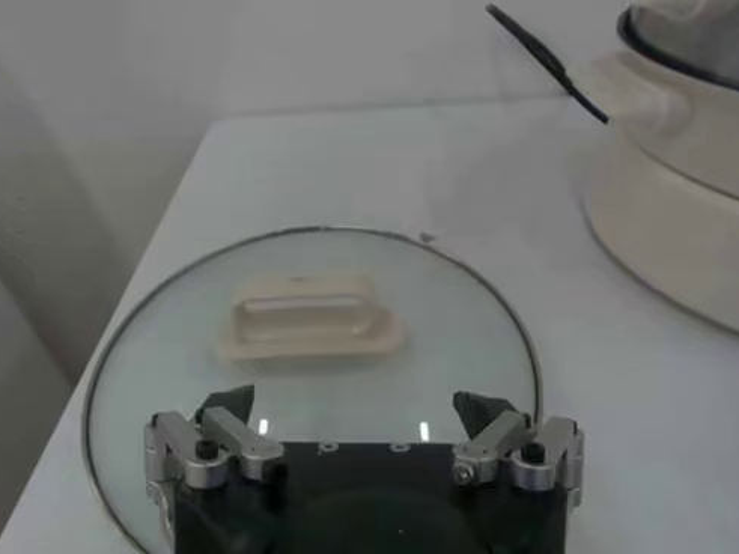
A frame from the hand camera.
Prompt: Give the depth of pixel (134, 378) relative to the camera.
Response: 311 mm

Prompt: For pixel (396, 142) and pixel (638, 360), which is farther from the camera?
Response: pixel (396, 142)

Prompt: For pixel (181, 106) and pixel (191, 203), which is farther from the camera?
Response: pixel (181, 106)

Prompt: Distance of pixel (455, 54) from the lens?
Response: 596 mm

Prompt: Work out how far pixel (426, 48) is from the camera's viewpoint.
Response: 590 mm

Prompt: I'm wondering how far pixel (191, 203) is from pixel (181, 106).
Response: 203 mm

